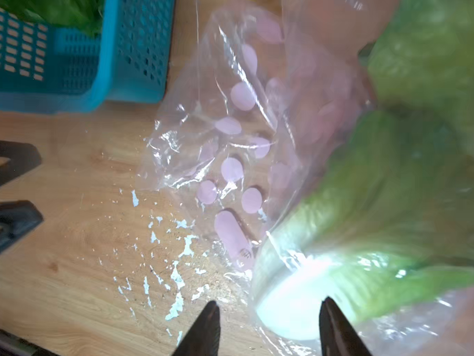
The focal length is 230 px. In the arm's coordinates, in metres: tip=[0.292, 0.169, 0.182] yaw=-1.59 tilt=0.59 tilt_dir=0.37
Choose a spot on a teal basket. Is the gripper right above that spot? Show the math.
Teal basket: pixel (19, 66)
Where the gripper would land: (309, 244)
Error right in the picture ≈ -0.379 m
Error up in the picture ≈ 0.206 m
Picture right, in the arm's axes = (cos(yaw), sin(yaw)) = (cos(-1.59), sin(-1.59)) = (-0.019, -1.000)
Picture up, in the arm's axes = (-sin(yaw), cos(yaw)) = (1.000, -0.019)
Move = error right × picture right + error up × picture up = -0.379 × (-0.019, -1.000) + 0.206 × (1.000, -0.019) = (0.213, 0.375) m
Goal = tip + move = (0.292, 0.169) + (0.213, 0.375) = (0.505, 0.544) m
Distance to move = √(0.213² + 0.375²) = 0.431 m
Lined up (within 0.02 m)? 0.431 ≥ 0.02, so no
